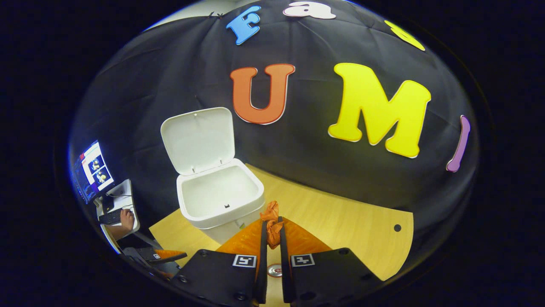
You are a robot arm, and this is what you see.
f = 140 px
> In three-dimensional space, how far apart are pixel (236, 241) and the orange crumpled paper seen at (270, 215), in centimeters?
Close to 4.9 cm.
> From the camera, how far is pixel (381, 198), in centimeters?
The depth is 45.0 cm.
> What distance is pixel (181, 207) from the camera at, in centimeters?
Depth: 21.3 cm.
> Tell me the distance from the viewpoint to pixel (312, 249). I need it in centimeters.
It's 7.3 cm away.
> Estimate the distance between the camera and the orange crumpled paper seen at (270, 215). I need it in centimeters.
About 12.5 cm.
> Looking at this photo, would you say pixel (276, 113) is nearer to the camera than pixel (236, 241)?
nope
